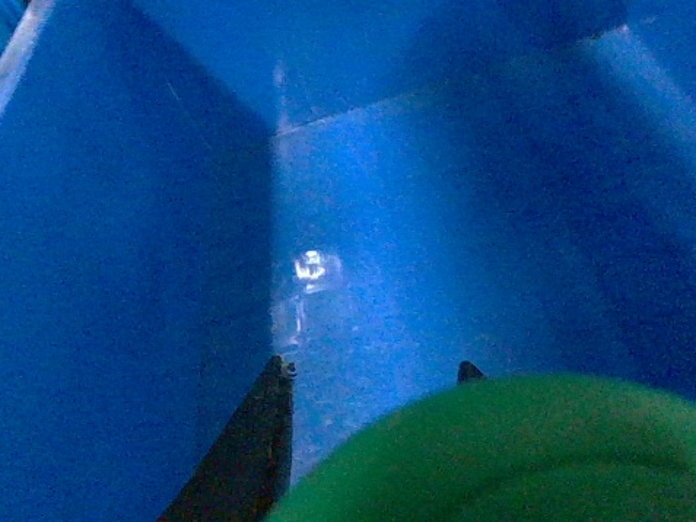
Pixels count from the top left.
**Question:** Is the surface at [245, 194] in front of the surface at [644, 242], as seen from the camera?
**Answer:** no

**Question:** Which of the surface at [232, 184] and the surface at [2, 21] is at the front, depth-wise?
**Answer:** surface at [232, 184]

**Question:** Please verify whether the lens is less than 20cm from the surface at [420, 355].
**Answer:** no

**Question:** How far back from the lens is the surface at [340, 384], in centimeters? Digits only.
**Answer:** 31.0

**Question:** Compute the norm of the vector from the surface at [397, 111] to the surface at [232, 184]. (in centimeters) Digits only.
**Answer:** 12.9

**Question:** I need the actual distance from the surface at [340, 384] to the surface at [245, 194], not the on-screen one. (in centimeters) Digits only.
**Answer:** 16.6

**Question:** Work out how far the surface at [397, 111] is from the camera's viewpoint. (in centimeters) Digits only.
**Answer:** 41.4

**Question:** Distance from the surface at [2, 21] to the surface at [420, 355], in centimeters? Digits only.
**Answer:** 68.1

